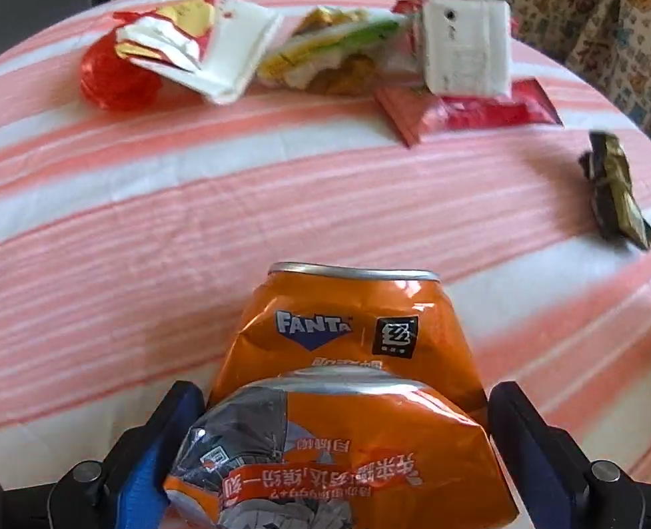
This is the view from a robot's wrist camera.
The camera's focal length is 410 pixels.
Prompt: Given the spot at pixel column 141, row 478 and the spot at pixel column 624, row 94, return the one farther from the camera.
Response: spot at pixel column 624, row 94

Prompt: distance from camera to the spot at pixel column 569, row 245? [cm] Round it. Just the number.
Response: 19

Prompt: Is the spot at pixel column 282, row 107 less than 10 cm from the camera?
Response: no

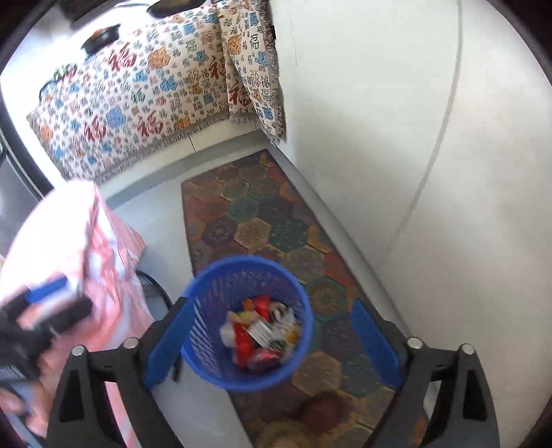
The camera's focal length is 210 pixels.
Prompt: Given the spot at pixel column 252, row 159 and the spot at pixel column 123, row 296, return the one farther from the camera.
Response: spot at pixel column 252, row 159

Prompt: distance from camera to the spot at pixel column 368, row 99? [cm] Round it. Just the number.
Response: 28

Prompt: Is the spot at pixel column 269, row 338 less than 80 cm from the camera?
Response: yes

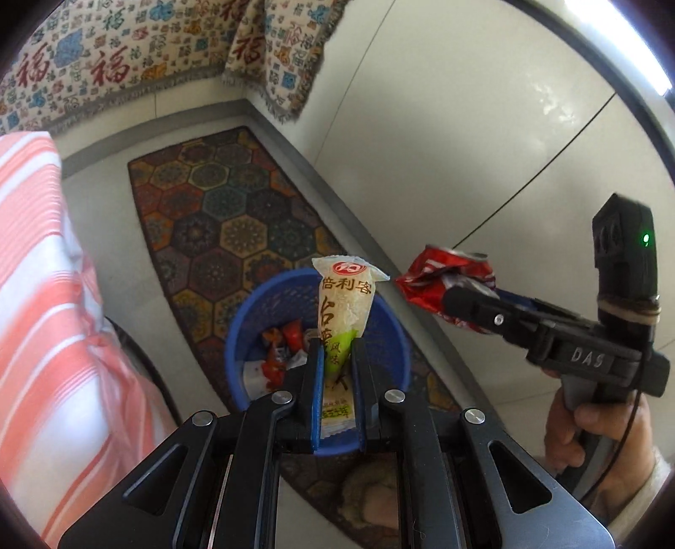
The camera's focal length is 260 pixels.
Prompt: Given the spot at pixel column 245, row 105 and the spot at pixel column 340, row 465, return the one farther from the camera.
Response: spot at pixel column 245, row 105

Prompt: distance from camera to the spot at pixel column 501, row 355? [cm] Round it. Just the number.
Response: 48

Prompt: Is the spot at pixel column 536, row 210 less than 50 cm from the camera?
Response: yes

